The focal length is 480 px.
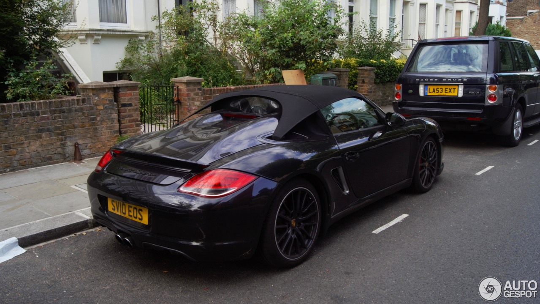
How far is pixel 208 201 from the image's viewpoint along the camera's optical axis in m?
3.39

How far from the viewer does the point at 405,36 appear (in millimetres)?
25234

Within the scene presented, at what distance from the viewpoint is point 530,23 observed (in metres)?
44.3

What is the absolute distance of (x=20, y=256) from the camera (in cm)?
427

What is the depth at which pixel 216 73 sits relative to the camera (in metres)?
11.7

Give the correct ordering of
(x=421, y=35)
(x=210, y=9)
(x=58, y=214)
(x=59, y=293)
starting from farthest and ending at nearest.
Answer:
1. (x=421, y=35)
2. (x=210, y=9)
3. (x=58, y=214)
4. (x=59, y=293)

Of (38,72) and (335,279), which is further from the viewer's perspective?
(38,72)

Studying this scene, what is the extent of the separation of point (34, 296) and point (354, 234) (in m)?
2.83

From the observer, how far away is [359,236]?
183 inches

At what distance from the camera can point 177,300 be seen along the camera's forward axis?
3.43 meters

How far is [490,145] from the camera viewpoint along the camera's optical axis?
9248 millimetres

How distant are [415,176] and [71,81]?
6688mm

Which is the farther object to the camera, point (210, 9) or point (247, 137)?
point (210, 9)

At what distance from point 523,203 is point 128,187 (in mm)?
4491

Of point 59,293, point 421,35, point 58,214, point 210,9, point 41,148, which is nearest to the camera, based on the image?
point 59,293

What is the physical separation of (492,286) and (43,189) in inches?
200

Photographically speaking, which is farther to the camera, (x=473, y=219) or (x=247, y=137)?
(x=473, y=219)

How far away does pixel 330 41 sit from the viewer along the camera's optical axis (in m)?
11.5

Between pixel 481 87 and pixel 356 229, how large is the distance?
455cm

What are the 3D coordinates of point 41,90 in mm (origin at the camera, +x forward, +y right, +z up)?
(7330, -3508, 945)

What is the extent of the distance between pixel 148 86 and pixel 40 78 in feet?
5.63

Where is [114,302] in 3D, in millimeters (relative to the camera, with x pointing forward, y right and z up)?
(3422, -1115, -1076)

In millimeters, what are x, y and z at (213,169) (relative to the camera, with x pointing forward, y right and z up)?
(3559, -421, -132)
